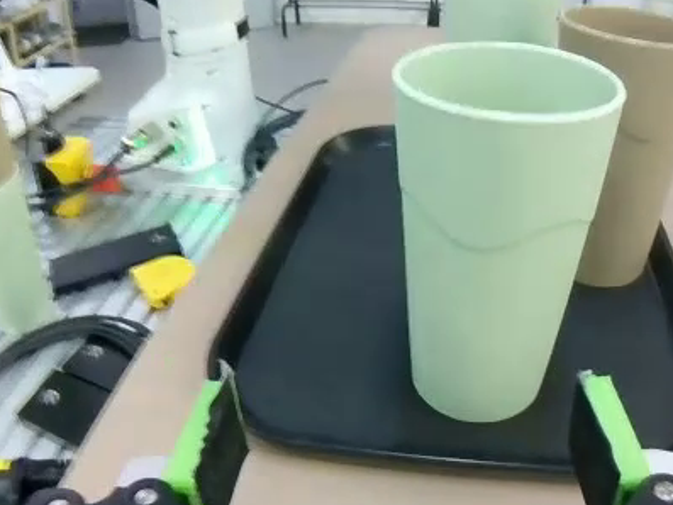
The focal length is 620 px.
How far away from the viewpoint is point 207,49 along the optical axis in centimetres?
72.9

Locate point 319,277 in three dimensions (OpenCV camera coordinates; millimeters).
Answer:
(-11, 15, 377)

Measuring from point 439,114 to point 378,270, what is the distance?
0.639 ft

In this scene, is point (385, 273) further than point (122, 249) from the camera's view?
No

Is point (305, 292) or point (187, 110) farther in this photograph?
point (187, 110)

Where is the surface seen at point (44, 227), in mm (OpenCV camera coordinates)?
(-374, -28, 729)

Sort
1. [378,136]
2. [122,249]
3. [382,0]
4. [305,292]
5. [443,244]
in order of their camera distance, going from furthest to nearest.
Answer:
[382,0] > [122,249] > [378,136] > [305,292] > [443,244]

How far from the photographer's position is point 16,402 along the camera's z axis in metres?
0.49

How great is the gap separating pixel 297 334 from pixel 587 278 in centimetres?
17.7

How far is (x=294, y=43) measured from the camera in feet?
11.88

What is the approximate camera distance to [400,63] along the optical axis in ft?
0.74

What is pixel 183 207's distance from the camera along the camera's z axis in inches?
29.34

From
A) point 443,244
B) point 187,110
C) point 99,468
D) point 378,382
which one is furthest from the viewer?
point 187,110

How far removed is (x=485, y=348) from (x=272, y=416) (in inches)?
4.23

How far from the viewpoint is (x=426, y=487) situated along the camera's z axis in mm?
256

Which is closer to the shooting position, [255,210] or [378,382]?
[378,382]

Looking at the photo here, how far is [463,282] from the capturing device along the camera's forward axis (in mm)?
230

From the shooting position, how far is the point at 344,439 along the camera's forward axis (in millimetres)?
272

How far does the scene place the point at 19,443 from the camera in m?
0.45

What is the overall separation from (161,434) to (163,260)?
361mm

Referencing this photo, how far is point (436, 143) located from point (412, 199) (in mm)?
34

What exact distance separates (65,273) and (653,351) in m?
0.56

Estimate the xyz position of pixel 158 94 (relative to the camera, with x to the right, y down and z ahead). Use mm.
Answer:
(-241, -208, 781)
